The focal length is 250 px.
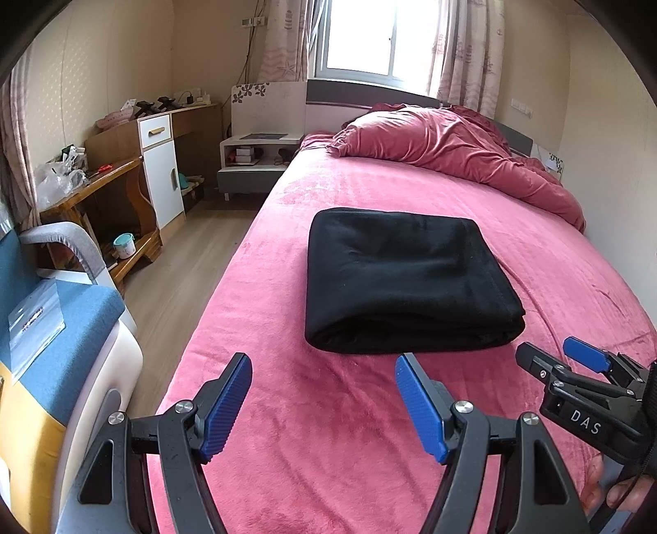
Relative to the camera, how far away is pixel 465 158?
3.091 ft

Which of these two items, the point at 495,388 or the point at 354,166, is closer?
the point at 495,388

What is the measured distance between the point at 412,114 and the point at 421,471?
1.359m

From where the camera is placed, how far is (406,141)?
0.937 meters

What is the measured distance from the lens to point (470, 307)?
250mm

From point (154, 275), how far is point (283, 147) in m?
1.222

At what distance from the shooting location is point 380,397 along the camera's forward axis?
235mm

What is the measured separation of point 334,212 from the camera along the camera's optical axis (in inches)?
15.04

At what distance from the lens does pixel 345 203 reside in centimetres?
57.9

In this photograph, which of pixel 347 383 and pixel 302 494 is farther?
pixel 347 383

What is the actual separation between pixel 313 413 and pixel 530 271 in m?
0.560

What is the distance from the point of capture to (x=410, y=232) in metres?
0.352

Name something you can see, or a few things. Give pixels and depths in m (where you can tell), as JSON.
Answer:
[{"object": "pants", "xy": [406, 283], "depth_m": 0.275}, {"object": "desk", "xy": [102, 177]}]

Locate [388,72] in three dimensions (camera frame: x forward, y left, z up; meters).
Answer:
(1.399, -0.511, 1.657)

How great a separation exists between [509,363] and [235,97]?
83.06 inches

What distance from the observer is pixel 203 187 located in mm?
1737

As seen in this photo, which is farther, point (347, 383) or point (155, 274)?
point (155, 274)

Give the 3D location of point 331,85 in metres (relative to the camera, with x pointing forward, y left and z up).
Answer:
(1.346, -0.055, 1.377)
